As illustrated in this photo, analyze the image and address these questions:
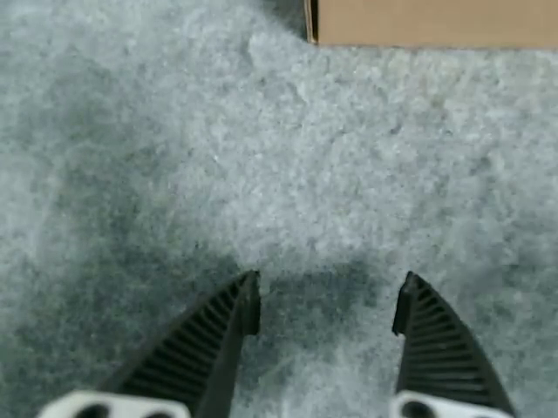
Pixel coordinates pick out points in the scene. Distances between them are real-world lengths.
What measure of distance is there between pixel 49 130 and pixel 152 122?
0.041 meters

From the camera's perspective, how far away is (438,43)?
0.149m

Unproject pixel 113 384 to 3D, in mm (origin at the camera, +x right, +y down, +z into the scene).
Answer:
(-34, 34, 76)

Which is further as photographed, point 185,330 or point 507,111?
point 507,111

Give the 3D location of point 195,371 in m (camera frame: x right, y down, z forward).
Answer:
(-0.021, 0.036, 0.087)

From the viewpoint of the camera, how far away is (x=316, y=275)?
0.138 m

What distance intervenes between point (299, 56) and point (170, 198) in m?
0.074

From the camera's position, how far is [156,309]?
140 mm

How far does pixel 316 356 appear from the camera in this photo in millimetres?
133

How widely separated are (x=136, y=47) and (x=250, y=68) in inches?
1.89

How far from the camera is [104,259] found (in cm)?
14.4

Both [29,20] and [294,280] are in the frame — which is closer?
[294,280]

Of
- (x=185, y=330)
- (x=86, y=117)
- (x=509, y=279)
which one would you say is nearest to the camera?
(x=185, y=330)

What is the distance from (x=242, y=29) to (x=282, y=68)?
0.024 meters

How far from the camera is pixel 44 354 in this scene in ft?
0.456

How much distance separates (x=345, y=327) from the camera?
0.135m

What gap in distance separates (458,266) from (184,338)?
94mm

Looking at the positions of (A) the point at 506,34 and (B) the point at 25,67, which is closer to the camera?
(A) the point at 506,34

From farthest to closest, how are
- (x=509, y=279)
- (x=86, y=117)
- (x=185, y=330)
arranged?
(x=86, y=117) → (x=509, y=279) → (x=185, y=330)

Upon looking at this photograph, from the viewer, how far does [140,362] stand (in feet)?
0.271

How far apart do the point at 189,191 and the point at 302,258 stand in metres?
0.049

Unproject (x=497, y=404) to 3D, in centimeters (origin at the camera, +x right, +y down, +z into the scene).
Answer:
(3.9, 3.7, 7.5)

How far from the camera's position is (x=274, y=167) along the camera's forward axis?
147mm
